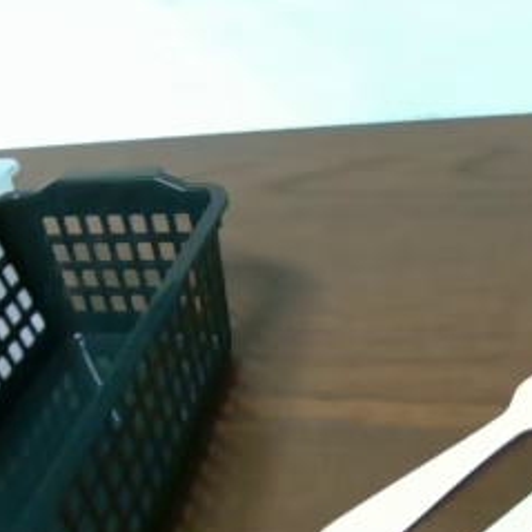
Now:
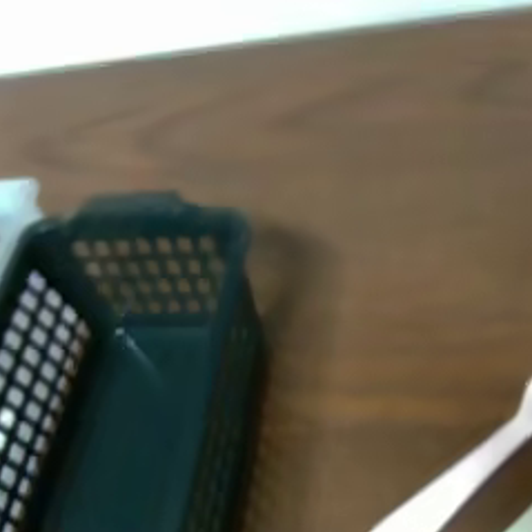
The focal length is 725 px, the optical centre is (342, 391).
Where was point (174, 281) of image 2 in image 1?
[144, 270]
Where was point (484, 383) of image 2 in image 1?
[468, 392]
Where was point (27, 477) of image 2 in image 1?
out of view
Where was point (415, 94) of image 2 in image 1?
[407, 170]
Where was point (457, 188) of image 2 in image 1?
[445, 235]
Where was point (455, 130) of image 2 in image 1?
[445, 194]
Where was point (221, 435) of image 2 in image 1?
[167, 394]
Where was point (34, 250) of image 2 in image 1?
out of view
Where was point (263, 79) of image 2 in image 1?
[263, 157]
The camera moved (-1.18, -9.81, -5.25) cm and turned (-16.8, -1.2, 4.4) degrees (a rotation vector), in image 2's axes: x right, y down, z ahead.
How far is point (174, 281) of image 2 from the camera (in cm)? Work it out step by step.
Same point in image 1: (144, 270)
Lens distortion: small
Without the rotation = (144, 270) rotated by (16.8, 1.2, -4.4) degrees = (124, 52)
Parallax in y = 52 - 281 = -229 px
Pixels from centre = 52 - 391 = -339 px
Depth = (focal length × move down - pixels from centre × move ahead) / parallax = (725 × (-9.81) - (-339) × (-5.25)) / (-229) = (-7112.25 - 1779.75) / (-229) = -8892 / (-229) = 38.8 cm
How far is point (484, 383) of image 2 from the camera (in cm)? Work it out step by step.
Same point in image 1: (468, 392)
Lens distortion: small
Without the rotation = (468, 392) rotated by (16.8, 1.2, -4.4) degrees = (481, 162)
Parallax in y = 162 - 383 = -221 px
Pixels from centre = 162 - 391 = -229 px
Depth = (focal length × move down - pixels from centre × move ahead) / parallax = (725 × (-9.81) - (-229) × (-5.25)) / (-221) = (-7112.25 - 1202.25) / (-221) = -8314.5 / (-221) = 37.6 cm
